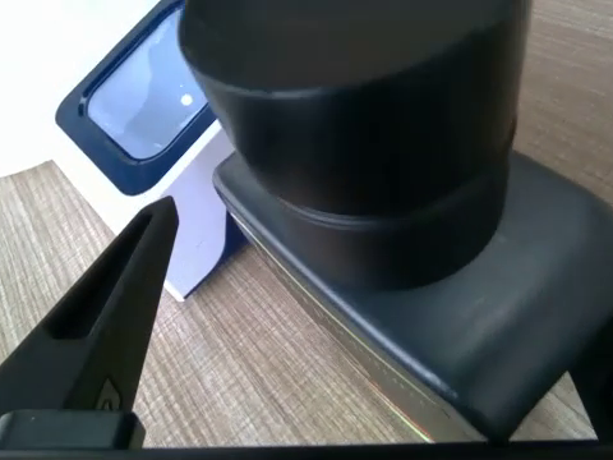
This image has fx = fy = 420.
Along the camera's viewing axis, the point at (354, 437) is 139 mm out.
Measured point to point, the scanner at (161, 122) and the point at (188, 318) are 81 mm apart.
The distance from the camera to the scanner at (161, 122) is 156 mm.
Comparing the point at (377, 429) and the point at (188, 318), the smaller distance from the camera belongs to the point at (377, 429).
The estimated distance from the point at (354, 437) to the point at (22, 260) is 193 mm.
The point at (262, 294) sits 174 mm from the camera.
